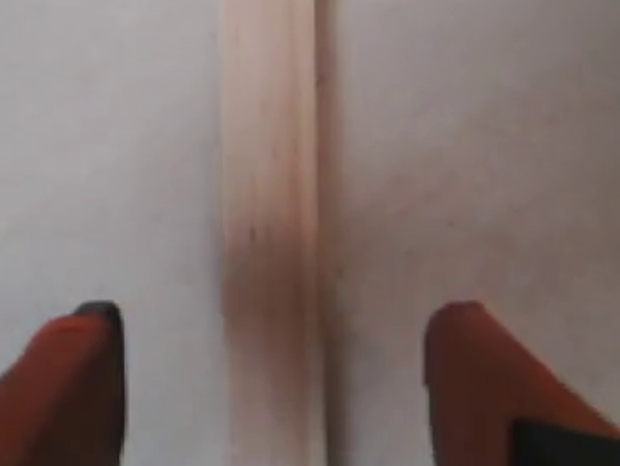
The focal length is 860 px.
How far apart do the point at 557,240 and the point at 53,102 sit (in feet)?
0.321

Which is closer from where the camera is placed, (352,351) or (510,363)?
(510,363)

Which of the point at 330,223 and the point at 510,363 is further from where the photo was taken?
the point at 330,223

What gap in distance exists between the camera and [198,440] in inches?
6.19

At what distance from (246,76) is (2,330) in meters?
0.063

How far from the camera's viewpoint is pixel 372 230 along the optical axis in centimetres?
16.2

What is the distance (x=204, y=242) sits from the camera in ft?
0.522

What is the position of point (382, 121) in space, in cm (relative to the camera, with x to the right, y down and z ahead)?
(1.4, -2.1, 16.3)

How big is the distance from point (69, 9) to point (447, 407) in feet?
0.330

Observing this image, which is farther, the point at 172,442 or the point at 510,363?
the point at 172,442

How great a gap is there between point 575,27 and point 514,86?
0.69 inches

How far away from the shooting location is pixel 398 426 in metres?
0.161

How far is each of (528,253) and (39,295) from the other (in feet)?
0.295

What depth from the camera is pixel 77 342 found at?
0.101 meters

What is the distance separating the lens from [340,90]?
0.532 ft

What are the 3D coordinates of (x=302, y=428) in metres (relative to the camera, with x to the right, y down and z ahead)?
(-0.001, 0.033, 0.154)

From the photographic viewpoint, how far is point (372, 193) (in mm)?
162

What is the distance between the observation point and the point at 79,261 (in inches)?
6.18

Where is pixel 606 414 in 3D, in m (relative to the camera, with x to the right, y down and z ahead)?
(0.053, 0.032, 0.164)

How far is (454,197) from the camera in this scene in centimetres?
16.4
